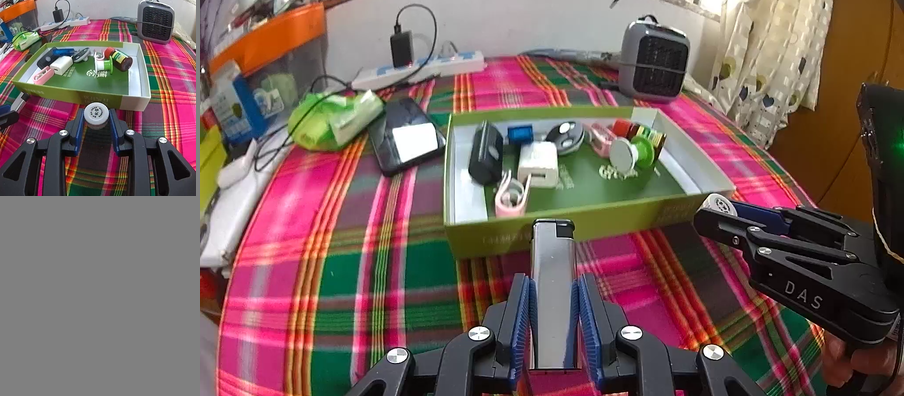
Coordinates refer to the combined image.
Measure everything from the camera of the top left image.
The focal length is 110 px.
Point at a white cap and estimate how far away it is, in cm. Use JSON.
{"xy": [96, 113], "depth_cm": 10.9}
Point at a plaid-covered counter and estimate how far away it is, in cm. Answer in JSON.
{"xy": [185, 89], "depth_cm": 16.1}
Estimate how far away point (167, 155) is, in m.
0.047
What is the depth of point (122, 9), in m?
0.445
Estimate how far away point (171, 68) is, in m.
0.204
